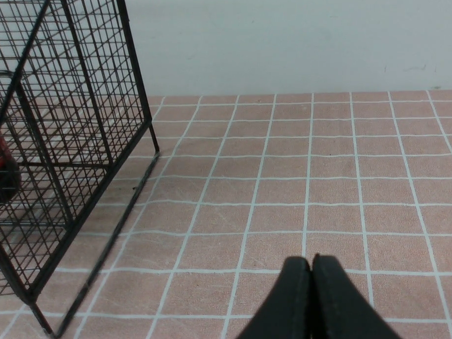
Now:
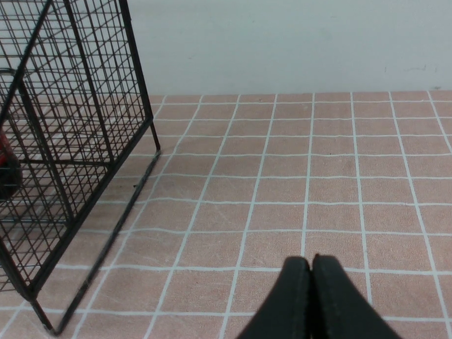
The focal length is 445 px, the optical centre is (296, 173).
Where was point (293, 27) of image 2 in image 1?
[291, 27]
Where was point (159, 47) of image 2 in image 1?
[157, 48]
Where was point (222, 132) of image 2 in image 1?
[221, 133]
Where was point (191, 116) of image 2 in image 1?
[190, 117]
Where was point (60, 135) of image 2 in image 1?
[58, 137]
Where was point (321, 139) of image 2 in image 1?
[320, 140]
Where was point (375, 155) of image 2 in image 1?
[375, 155]
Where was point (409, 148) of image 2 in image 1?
[409, 148]
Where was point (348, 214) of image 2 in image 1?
[349, 215]
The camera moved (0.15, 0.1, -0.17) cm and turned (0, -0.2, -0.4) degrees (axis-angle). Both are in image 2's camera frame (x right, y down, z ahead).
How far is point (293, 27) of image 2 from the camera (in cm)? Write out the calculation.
Match in image 1: (291, 27)
Lens distortion: small
Corrected for the turn = (291, 27) rotated by (0, 0.2, 0.4) degrees = (294, 27)
Disparity in x = 294 - 293 = 1 px, too small to triangulate
Estimated depth: about 56.0 cm
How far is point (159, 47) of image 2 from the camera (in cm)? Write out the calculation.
Match in image 1: (157, 48)
Lens distortion: small
Corrected for the turn = (157, 48) rotated by (0, 0.2, 0.4) degrees = (160, 47)
Disparity in x = 160 - 159 = 1 px, too small to triangulate
Estimated depth: about 57.9 cm
